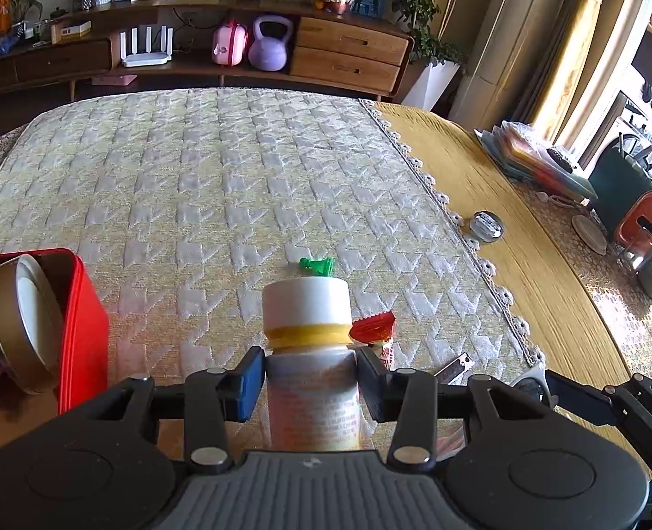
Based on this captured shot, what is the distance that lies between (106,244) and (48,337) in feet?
0.417

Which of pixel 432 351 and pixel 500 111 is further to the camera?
pixel 500 111

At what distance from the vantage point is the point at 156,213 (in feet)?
0.890

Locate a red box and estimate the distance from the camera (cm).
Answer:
[84, 324], 15.0 cm

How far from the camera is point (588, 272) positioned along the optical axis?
1.274 feet

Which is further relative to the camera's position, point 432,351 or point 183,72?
point 183,72

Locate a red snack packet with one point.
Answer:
(375, 326)

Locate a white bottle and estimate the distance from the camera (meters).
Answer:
(310, 333), 0.129 meters

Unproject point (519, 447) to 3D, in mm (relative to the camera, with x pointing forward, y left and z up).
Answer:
(56, -41, -38)

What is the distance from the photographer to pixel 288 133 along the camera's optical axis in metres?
0.400

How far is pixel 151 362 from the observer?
0.191m

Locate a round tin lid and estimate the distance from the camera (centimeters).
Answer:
(24, 324), 10.9 centimeters

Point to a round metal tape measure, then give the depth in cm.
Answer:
[486, 226], 34.5 cm

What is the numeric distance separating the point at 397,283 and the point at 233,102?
33.8 centimetres

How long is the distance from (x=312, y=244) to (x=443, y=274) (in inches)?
4.81

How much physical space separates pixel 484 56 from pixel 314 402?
185.1 cm

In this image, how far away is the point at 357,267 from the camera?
28.3cm

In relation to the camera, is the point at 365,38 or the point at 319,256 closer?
the point at 319,256

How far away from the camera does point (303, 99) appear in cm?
47.7

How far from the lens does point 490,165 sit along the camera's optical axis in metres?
0.490

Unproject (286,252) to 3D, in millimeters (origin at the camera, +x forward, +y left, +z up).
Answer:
(276, 31, 10)

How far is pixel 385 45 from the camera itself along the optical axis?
51.57 inches
